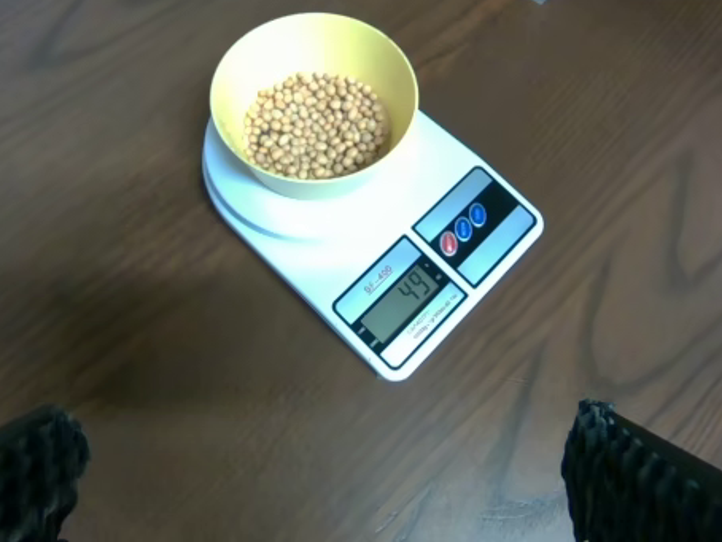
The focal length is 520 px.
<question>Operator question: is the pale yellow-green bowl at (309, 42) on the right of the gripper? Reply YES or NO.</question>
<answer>NO</answer>
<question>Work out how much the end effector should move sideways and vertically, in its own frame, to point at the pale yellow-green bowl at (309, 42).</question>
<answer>left by 12 millimeters, up by 50 millimeters</answer>
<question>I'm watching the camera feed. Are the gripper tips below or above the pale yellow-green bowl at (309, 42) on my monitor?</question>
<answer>below</answer>
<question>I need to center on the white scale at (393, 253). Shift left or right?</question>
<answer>right</answer>
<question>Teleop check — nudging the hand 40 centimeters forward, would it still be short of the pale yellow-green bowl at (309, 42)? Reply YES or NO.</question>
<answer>NO</answer>
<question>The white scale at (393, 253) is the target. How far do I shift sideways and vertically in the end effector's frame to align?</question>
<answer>right by 41 millimeters, down by 69 millimeters</answer>
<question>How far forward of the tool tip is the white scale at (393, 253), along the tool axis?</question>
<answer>220 millimeters</answer>
